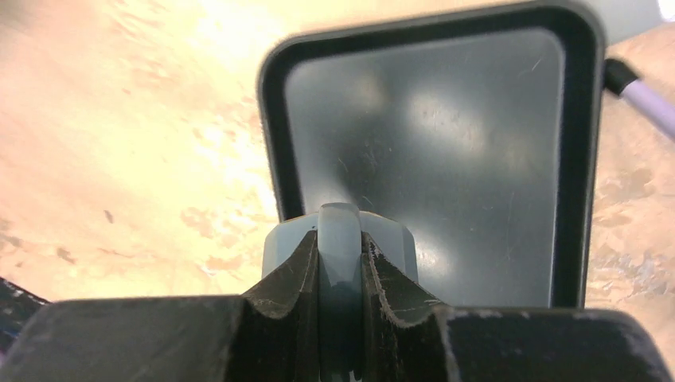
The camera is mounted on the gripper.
Input: Order the surface at (91, 95) and the surface at (557, 78) by distance to the camera: which is closest?
[1] the surface at (557, 78)
[2] the surface at (91, 95)
Output: [1] the surface at (557, 78)
Input: How far away does the surface at (150, 26) sit from the point where this was shot?
[1] 27.9 centimeters
[2] 41.1 centimeters
[3] 89.3 centimeters
[4] 60.6 centimeters
Output: [1] 27.9 centimeters
Input: Is the surface at (115, 270) more remote from the camera than the surface at (492, 141)?
[1] No
[2] Yes
Output: [2] Yes
Input: Give me the range from the camera to the surface at (203, 57).
[1] 28.1 centimeters
[2] 90.4 centimeters
[3] 50.4 centimeters
Output: [1] 28.1 centimeters
